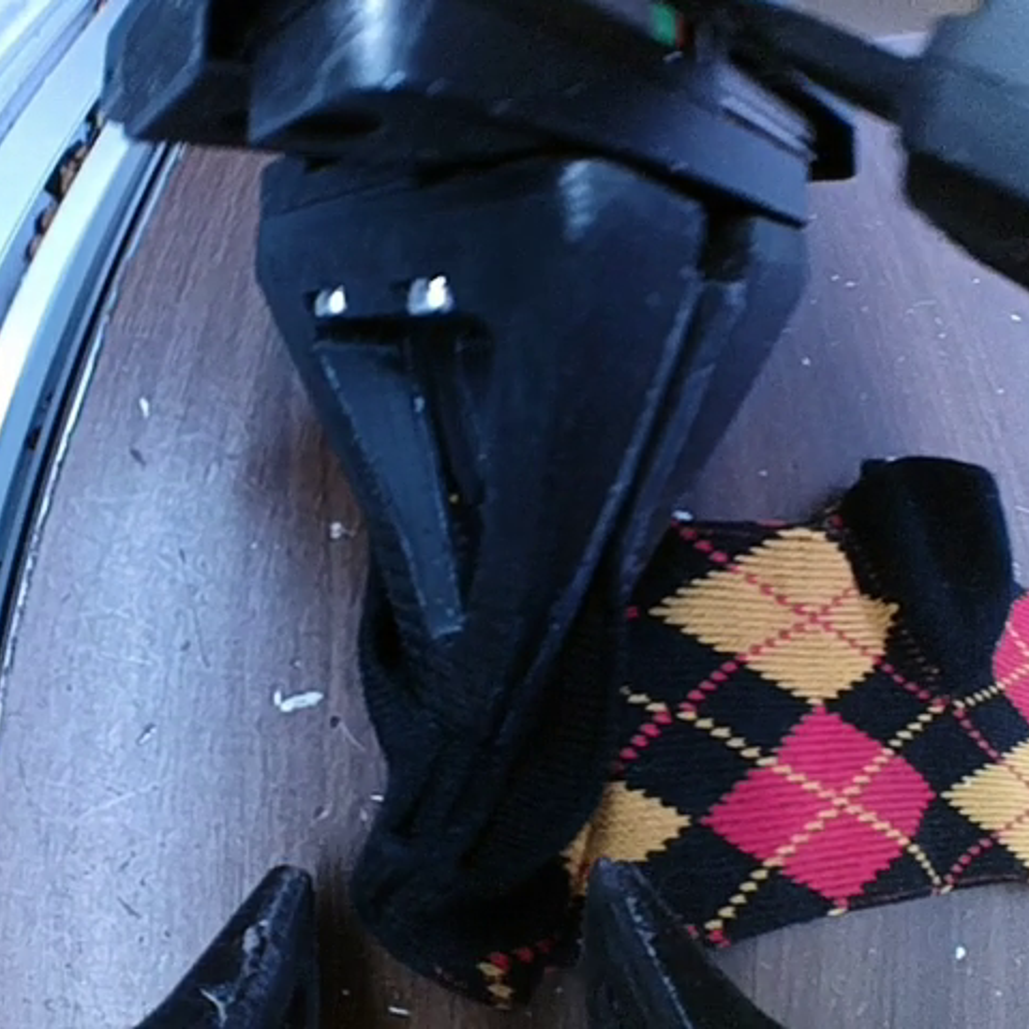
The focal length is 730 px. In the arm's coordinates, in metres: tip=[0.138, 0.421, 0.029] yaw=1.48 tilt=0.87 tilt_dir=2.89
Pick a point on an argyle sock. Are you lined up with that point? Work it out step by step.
Argyle sock: at (867, 723)
Going straight down, the gripper lands at: (452, 900)
Error right in the picture ≈ 0.086 m
Error up in the picture ≈ 0.024 m
Picture right, in the arm's axes = (cos(yaw), sin(yaw)) = (cos(1.48), sin(1.48)) = (0.091, 0.996)
Picture up, in the arm's axes = (-sin(yaw), cos(yaw)) = (-0.996, 0.091)
Move = error right * picture right + error up * picture up = 0.086 * (0.091, 0.996) + 0.024 * (-0.996, 0.091) = (-0.016, 0.088) m
Target = tip + move = (0.138, 0.421) + (-0.016, 0.088) = (0.122, 0.509) m
Length of the move = sqrt((-0.016)^2 + 0.088^2) = 0.089 m
Lined up (within 0.02 m)? 0.089 >= 0.02, so no
